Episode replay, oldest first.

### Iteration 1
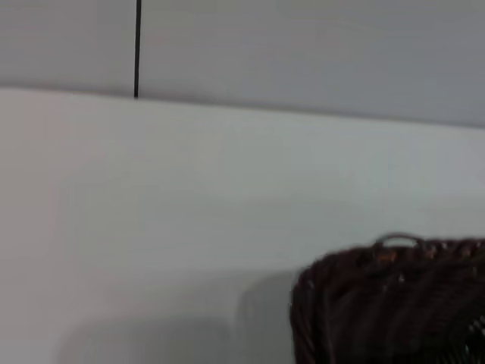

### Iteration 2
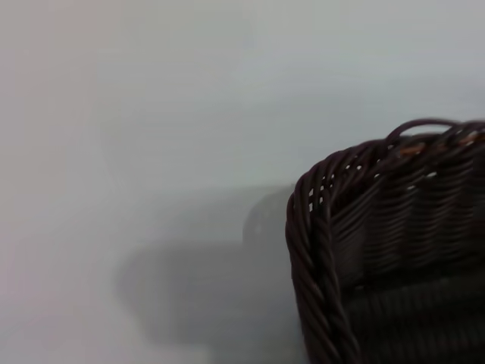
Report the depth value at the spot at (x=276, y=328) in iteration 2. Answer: about 346 millimeters
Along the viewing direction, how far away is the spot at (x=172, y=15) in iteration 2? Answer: about 477 millimeters
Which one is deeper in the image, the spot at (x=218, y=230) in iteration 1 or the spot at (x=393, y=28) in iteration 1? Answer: the spot at (x=393, y=28) in iteration 1
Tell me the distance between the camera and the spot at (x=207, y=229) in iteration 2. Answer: about 369 millimeters
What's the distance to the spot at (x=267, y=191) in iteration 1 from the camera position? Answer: about 476 millimeters
